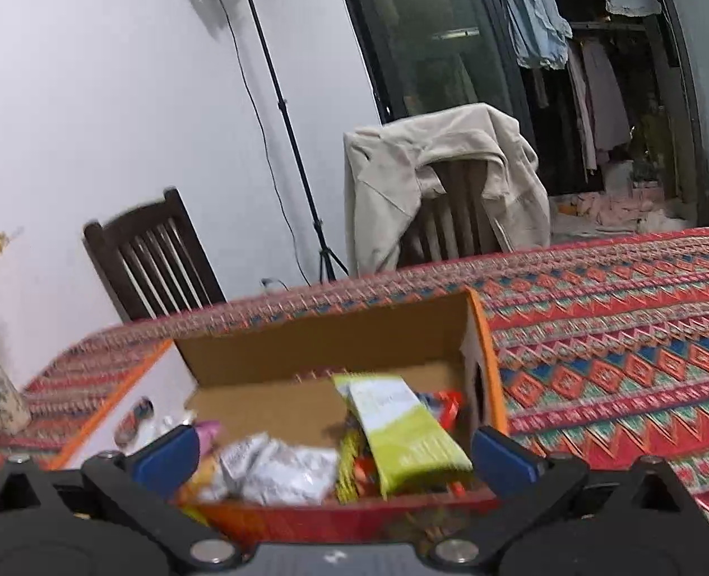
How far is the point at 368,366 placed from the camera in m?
0.409

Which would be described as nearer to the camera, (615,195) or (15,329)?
(15,329)

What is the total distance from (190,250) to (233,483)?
104.6 cm

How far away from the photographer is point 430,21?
5.558ft

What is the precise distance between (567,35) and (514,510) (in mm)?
2690

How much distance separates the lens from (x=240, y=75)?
5.366 ft

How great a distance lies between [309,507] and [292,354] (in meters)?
0.246

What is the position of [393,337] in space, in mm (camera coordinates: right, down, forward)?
(37, 47, 393)

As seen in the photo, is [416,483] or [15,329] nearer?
[416,483]

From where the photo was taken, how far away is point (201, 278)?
47.78 inches

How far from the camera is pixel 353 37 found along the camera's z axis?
1669mm

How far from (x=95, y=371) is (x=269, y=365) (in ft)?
1.287

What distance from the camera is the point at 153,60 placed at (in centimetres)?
114.8

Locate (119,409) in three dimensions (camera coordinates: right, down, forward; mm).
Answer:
(-222, 110, 336)

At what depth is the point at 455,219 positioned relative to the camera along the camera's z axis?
1160 millimetres

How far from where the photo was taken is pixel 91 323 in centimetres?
81.7

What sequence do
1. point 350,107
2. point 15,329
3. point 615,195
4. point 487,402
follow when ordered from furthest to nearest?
point 615,195 → point 350,107 → point 15,329 → point 487,402

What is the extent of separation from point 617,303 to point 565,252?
0.581ft

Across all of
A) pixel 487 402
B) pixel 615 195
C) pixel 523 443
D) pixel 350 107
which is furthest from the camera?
pixel 615 195

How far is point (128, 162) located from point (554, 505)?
1226 mm

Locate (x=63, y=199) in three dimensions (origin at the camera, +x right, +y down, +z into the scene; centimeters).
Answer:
(-66.6, -22.4, 77.9)

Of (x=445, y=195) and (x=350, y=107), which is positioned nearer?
(x=445, y=195)

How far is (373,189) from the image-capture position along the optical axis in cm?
113.0
